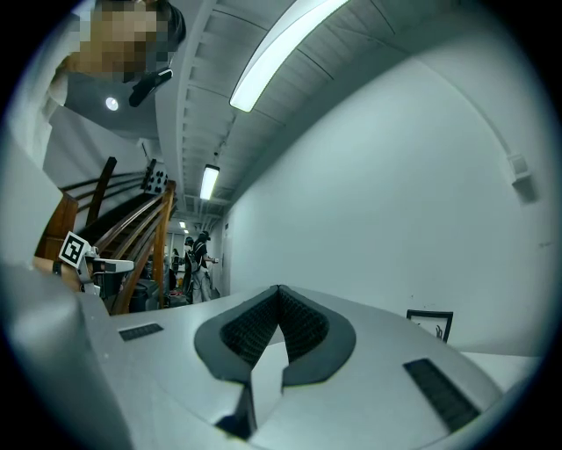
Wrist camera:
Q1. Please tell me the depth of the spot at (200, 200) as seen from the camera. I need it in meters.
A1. roughly 3.085 m

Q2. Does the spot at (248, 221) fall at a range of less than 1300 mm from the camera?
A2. no

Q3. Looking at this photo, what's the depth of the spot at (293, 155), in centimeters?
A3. roughly 113.8 cm

